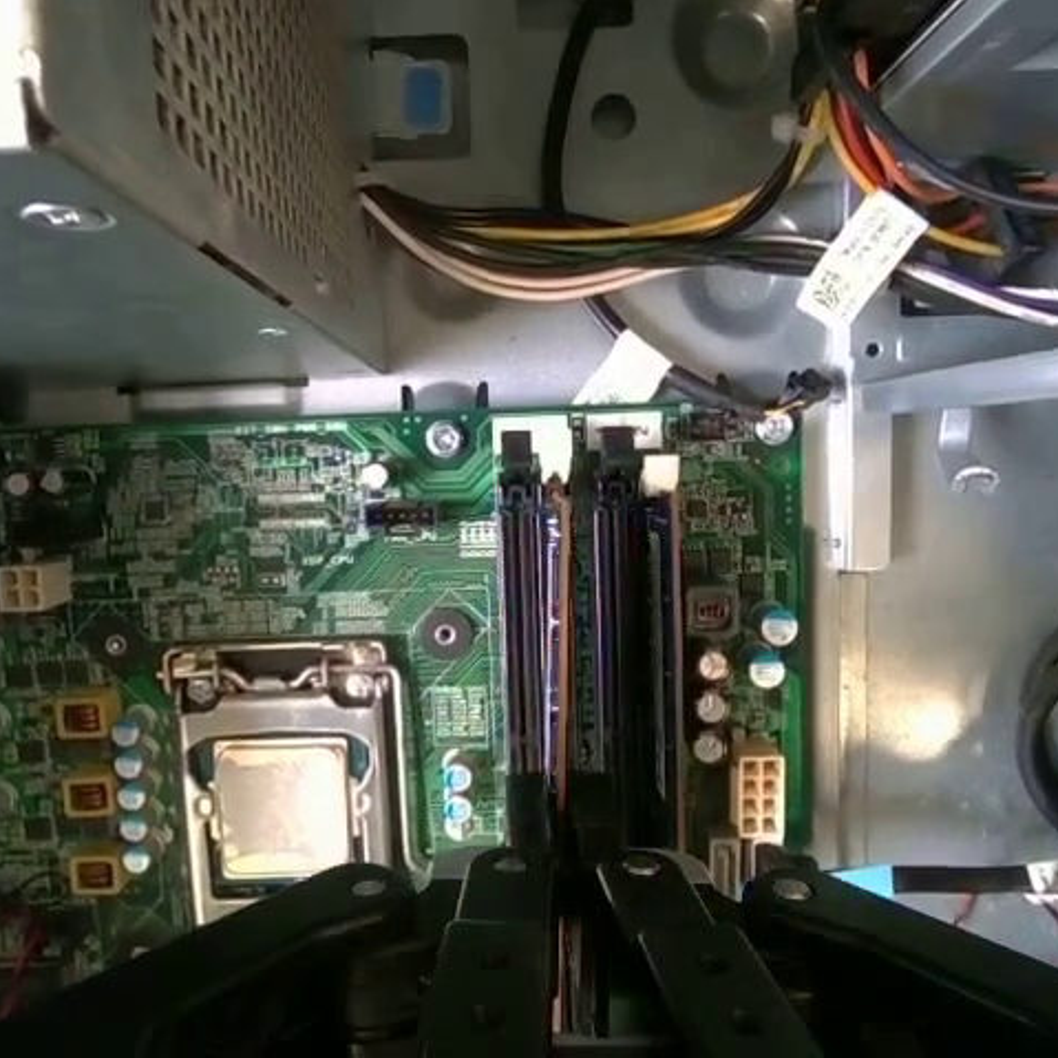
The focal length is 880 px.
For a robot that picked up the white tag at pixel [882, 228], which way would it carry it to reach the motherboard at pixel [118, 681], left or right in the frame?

left

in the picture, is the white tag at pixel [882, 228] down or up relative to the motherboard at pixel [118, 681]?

up

